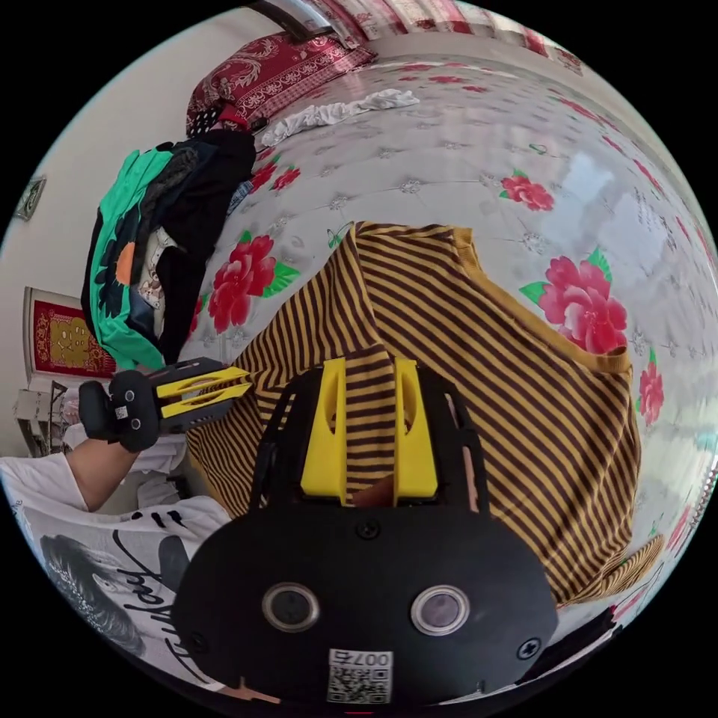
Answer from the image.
Q: is the camera less than 430 millimetres away from point (177, 440)
A: nope
Q: Report the depth value at point (213, 251). Reply in plain English.
A: Looks like 388 millimetres.
Q: Estimate depth: point (328, 529). Reply in plain English.
A: That's 44 millimetres.
Q: Depth reading at point (204, 241)? Reply in plain English.
A: Point (204, 241) sits about 360 millimetres away.
Q: Give the depth of point (228, 432) relative to the camera. Reply in plain English.
A: It's 275 millimetres away.
